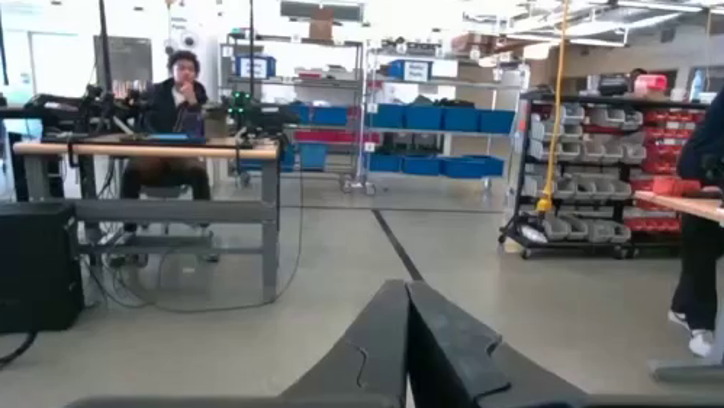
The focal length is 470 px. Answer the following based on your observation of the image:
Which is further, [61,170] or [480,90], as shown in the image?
[480,90]

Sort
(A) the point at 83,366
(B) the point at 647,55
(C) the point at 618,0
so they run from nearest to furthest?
(A) the point at 83,366 → (C) the point at 618,0 → (B) the point at 647,55

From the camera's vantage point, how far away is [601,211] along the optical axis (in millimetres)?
3777

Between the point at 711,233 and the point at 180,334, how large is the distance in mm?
2499

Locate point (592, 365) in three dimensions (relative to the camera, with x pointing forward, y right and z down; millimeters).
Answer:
(2170, 1082, 756)

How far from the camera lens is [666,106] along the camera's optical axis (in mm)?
3553

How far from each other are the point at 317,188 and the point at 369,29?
74.19 inches

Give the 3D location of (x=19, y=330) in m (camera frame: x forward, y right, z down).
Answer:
(2.087, -1.542, 0.569)

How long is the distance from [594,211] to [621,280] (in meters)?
0.66

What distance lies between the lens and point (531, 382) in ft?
0.20

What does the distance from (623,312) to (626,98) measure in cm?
159.8

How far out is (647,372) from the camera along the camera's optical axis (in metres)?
2.14

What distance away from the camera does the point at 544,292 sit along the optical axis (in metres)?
3.02

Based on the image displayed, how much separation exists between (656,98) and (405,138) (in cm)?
218.5

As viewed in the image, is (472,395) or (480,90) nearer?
(472,395)

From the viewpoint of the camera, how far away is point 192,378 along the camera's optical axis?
1.90 m

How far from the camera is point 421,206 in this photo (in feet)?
17.10

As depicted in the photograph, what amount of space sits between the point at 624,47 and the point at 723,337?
4.59m

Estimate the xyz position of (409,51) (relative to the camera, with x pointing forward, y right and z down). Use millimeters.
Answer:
(5218, 527, -1673)

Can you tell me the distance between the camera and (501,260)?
3.58 meters

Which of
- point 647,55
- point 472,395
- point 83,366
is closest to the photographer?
point 472,395

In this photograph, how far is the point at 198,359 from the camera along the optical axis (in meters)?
2.03

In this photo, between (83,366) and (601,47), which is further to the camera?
(601,47)
